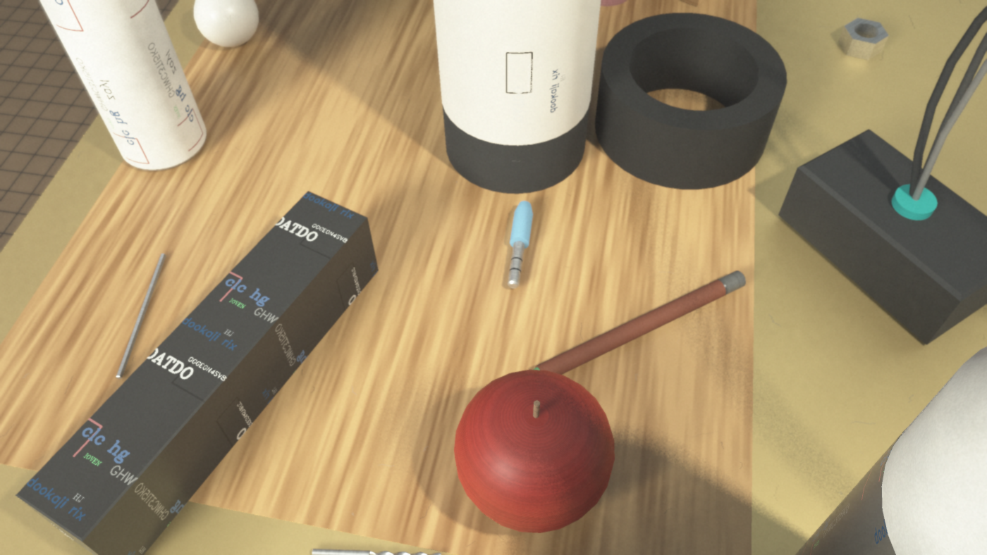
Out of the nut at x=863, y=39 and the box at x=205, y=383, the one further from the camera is the nut.
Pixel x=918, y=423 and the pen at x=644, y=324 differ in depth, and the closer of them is pixel x=918, y=423.
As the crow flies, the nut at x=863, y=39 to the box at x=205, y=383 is 472mm.
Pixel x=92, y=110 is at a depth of 1574mm.
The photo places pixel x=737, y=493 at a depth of 369mm.
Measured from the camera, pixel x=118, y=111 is 456mm away.
